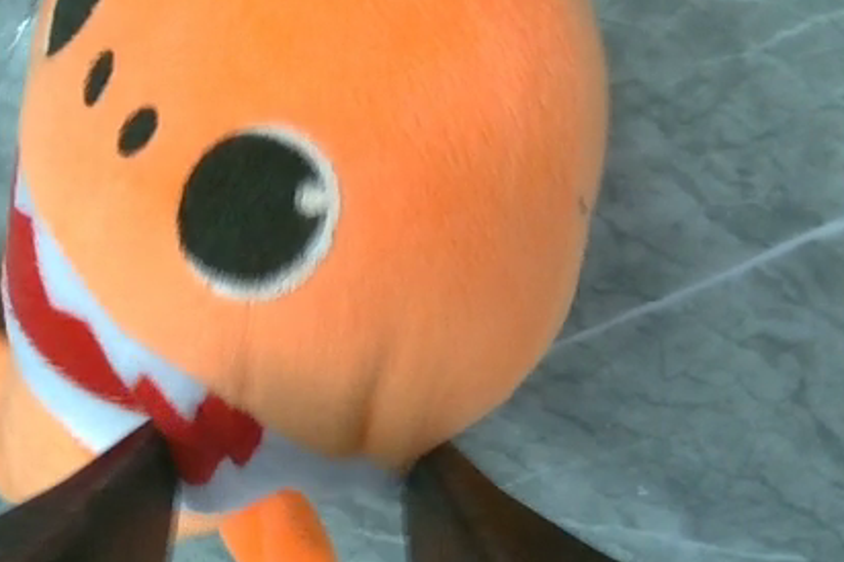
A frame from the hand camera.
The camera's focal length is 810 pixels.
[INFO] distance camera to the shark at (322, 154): 11 centimetres
